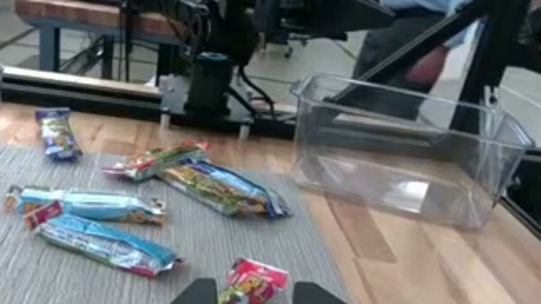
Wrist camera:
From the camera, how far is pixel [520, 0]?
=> 72.8 cm
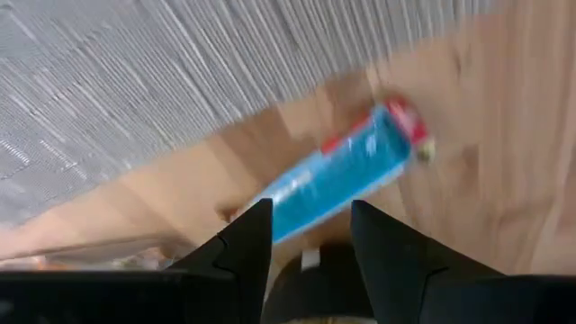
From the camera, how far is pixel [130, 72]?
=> 12.8 cm
